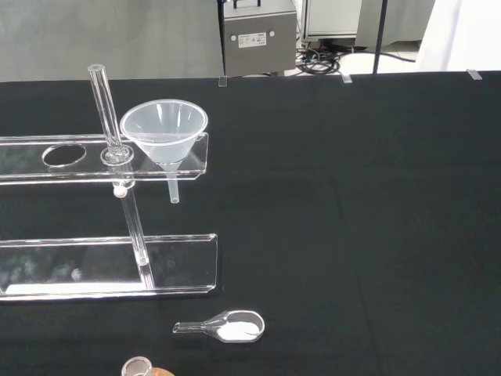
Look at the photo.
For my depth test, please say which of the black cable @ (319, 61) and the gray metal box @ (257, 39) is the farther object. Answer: the black cable
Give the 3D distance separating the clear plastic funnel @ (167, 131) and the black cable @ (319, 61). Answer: around 1821 mm
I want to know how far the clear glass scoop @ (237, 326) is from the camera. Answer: around 566 mm
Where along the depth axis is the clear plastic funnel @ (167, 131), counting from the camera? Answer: around 534 mm
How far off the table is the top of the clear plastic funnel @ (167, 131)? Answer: around 225 mm
